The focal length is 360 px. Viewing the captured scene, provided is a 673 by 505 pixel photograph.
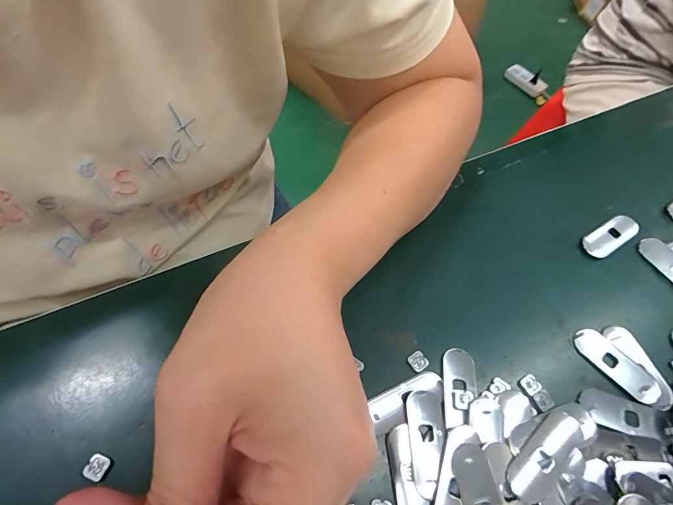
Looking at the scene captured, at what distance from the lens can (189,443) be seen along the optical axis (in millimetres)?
97

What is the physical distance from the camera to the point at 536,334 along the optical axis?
0.231 metres

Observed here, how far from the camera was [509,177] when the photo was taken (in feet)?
0.953

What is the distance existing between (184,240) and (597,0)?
1.958 m

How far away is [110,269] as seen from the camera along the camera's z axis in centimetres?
25.9

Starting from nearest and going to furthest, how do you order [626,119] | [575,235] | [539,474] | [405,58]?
[539,474], [405,58], [575,235], [626,119]

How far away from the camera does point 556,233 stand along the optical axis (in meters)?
0.269

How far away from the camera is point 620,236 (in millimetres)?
262

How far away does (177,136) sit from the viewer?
20.6 cm

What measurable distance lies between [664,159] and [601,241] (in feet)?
0.401

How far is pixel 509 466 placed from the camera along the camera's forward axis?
0.598 feet

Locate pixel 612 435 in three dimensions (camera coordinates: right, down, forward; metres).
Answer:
(0.150, 0.099, 0.197)

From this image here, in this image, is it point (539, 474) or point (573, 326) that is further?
point (573, 326)

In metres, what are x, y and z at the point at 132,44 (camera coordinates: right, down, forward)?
(-0.093, -0.095, 0.167)

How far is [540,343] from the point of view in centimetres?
22.7

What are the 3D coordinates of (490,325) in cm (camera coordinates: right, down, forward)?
(10.0, 4.7, 23.5)

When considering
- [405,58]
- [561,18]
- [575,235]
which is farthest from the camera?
[561,18]

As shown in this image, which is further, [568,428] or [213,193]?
[213,193]

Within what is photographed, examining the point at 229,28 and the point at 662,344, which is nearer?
the point at 229,28

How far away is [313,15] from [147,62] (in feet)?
0.293

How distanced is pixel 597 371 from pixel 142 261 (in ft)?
1.032

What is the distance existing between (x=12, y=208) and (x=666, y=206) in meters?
0.439

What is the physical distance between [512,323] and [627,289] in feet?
0.288
